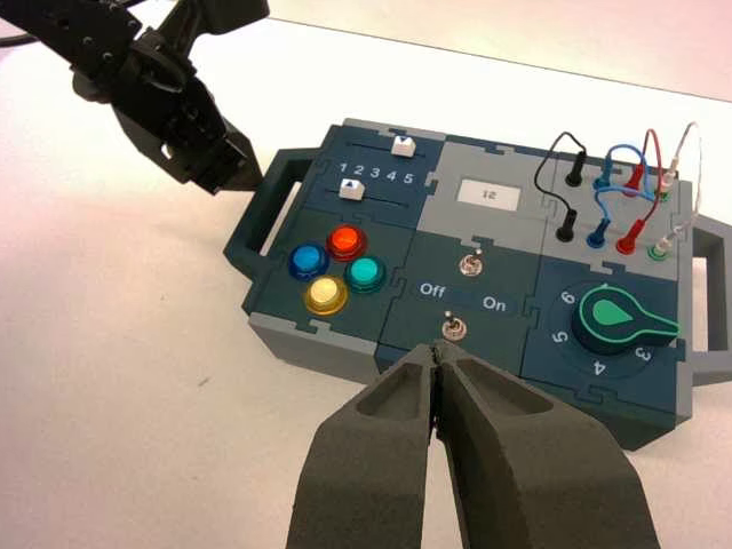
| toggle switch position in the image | <452, 329> |
